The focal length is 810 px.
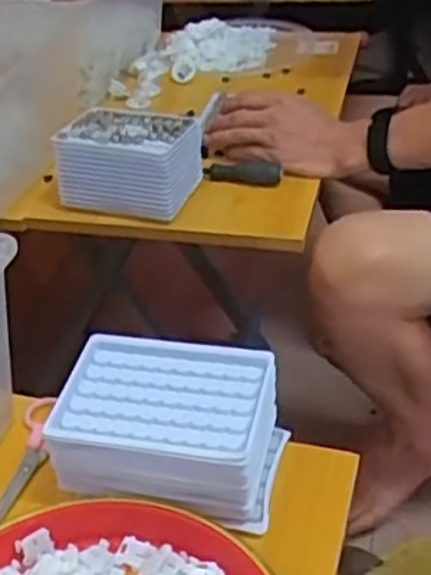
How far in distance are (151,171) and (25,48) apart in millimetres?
315

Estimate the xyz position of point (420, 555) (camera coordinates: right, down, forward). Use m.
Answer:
(0.257, 0.337, 1.015)

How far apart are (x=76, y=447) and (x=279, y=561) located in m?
0.169

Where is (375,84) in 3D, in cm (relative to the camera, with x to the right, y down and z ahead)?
(41.6, -52.8, 217.5)

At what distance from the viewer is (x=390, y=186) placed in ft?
2.869

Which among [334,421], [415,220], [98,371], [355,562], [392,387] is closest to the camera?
[98,371]

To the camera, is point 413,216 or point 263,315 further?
point 263,315

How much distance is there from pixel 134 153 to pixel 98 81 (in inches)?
11.09

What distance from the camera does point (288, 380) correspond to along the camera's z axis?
124.4 cm

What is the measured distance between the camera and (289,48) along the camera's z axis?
1.121 m

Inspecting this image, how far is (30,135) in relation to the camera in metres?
0.912

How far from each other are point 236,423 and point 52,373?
1.017 meters

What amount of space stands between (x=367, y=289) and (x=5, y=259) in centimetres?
36.7

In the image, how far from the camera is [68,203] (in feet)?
2.713

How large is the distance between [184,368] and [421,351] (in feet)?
1.238

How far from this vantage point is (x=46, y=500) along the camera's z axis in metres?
0.539

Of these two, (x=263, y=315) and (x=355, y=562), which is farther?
(x=263, y=315)

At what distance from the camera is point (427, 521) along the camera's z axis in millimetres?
1071

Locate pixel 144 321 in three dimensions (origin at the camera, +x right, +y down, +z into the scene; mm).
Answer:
(-121, 58, 1368)

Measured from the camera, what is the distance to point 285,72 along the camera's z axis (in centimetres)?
108.1

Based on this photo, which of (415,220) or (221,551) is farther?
(415,220)

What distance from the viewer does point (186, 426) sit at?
0.495m

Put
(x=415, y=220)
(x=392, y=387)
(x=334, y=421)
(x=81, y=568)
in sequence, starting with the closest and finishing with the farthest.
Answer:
1. (x=81, y=568)
2. (x=415, y=220)
3. (x=392, y=387)
4. (x=334, y=421)
